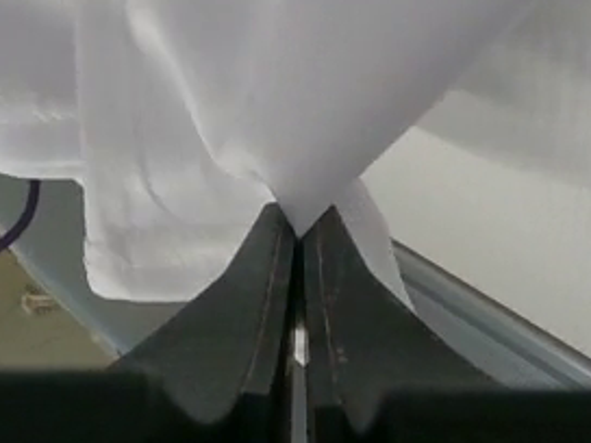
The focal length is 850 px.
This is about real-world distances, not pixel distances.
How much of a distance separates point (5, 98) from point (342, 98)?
0.10 meters

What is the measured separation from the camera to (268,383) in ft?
0.25

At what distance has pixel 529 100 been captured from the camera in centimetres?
19.1

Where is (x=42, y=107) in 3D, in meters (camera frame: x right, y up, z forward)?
(-0.062, 0.028, 0.206)

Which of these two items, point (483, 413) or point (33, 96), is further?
point (33, 96)

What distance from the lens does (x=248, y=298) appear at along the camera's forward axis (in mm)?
99

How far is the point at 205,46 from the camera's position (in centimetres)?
16.6

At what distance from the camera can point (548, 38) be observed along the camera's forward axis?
0.17 m

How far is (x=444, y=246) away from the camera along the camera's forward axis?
26.6 cm

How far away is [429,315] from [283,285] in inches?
8.08

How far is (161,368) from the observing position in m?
0.08

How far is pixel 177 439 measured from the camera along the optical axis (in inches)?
1.60

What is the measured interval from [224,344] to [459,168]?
0.509ft

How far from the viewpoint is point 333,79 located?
153mm

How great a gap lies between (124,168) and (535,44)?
0.09m

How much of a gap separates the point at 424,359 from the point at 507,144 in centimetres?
13.6

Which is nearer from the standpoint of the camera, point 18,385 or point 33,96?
point 18,385

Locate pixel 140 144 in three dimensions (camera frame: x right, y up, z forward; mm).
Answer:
(-33, 17, 182)

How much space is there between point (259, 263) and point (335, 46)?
0.06 meters

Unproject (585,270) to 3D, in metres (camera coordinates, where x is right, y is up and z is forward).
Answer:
(0.075, -0.012, 0.220)
